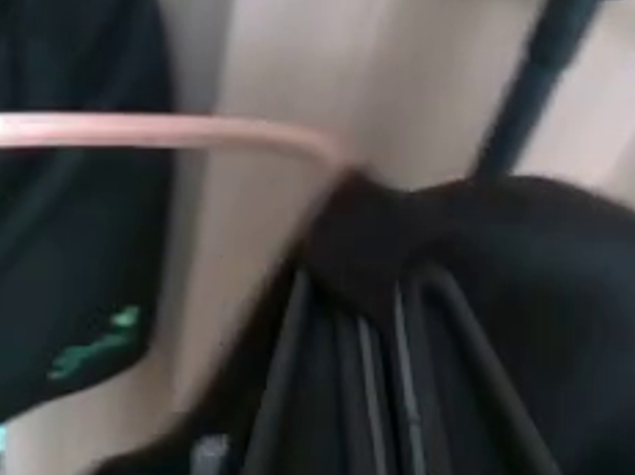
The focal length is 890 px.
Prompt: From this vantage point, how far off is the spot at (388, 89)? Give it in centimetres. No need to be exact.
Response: 64 cm

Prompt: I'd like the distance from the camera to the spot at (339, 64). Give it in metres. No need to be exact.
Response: 0.63 m

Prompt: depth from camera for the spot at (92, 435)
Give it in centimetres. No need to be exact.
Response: 102 cm

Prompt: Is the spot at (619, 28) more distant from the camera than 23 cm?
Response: yes

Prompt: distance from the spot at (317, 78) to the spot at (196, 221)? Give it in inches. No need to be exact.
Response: 7 in

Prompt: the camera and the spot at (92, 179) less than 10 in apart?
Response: no

